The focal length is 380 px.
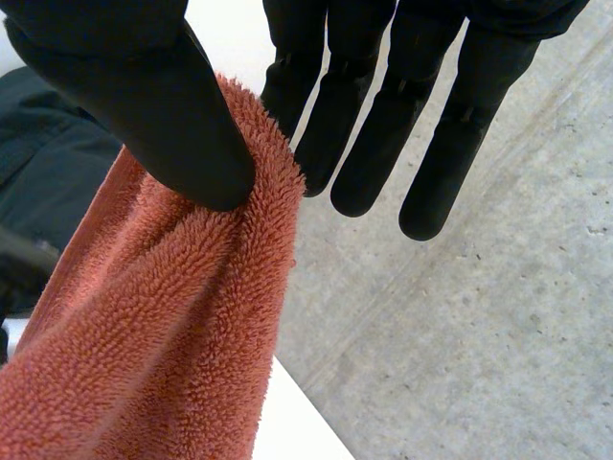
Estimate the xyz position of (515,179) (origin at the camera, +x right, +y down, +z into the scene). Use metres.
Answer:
(0.365, -0.081, 0.643)

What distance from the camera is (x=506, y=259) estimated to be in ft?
2.07

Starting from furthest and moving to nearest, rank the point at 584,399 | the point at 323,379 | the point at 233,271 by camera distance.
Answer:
the point at 323,379 > the point at 584,399 > the point at 233,271

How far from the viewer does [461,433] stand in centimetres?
62.2

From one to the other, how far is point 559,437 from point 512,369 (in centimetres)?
10.6

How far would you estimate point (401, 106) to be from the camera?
0.13 meters

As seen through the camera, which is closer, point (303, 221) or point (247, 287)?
point (247, 287)

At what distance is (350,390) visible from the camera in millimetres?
725

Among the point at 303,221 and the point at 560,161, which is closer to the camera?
the point at 560,161

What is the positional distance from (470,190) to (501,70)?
623mm

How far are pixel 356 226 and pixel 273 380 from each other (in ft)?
1.14

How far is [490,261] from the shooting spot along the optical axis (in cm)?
64.3

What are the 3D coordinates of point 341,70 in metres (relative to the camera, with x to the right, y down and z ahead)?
(0.013, -0.054, 0.131)

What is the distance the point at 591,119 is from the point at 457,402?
508 millimetres

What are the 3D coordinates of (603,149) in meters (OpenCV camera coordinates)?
(0.466, -0.119, 0.579)

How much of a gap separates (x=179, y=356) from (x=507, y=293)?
25.63 inches

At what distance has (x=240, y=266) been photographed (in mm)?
90

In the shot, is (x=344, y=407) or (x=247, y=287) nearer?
(x=247, y=287)

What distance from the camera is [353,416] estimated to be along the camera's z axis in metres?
0.71

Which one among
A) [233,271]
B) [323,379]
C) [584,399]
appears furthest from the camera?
[323,379]

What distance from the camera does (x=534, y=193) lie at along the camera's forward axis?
624 millimetres

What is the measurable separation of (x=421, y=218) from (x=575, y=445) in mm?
644

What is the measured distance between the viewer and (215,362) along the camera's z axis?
9.1 cm
